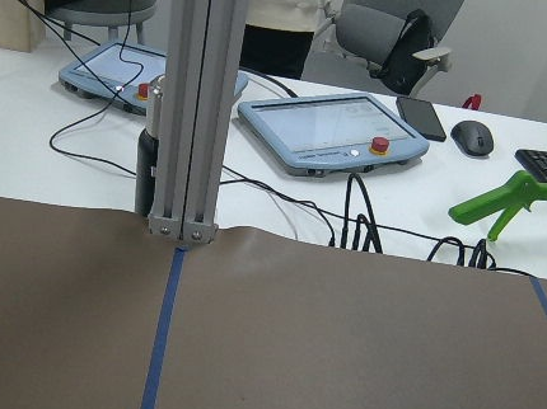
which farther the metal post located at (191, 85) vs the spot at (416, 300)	spot at (416, 300)
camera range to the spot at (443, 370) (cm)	54
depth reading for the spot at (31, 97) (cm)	102
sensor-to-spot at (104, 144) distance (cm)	95
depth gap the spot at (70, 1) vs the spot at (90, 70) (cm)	42
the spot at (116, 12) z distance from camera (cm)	154
